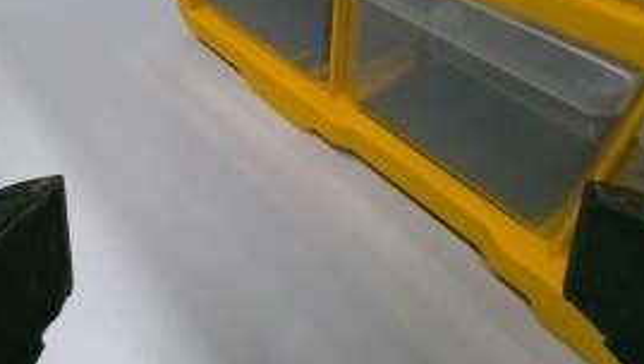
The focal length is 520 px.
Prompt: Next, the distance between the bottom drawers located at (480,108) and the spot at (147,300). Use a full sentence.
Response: Between the bottom drawers located at (480,108) and the spot at (147,300), the distance is 15.3 centimeters.

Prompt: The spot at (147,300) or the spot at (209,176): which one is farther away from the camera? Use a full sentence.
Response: Between the spot at (209,176) and the spot at (147,300), the one that lies farther from the camera is the spot at (209,176).

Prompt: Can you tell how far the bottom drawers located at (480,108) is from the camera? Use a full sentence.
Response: Judging by eye, the bottom drawers located at (480,108) are 20.3 centimeters from the camera.

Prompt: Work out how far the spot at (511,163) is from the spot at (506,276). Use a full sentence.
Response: A straight line from the spot at (511,163) to the spot at (506,276) would be 4.5 centimeters long.

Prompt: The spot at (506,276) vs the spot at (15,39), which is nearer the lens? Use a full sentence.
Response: The spot at (506,276) and the spot at (15,39) differ in depth, and the closer of them is the spot at (506,276).

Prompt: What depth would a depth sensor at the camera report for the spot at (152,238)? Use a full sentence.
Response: The camera is separated from the spot at (152,238) by 23.2 centimeters.

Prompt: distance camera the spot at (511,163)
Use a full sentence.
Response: From the lens, the spot at (511,163) is about 20.4 centimeters away.

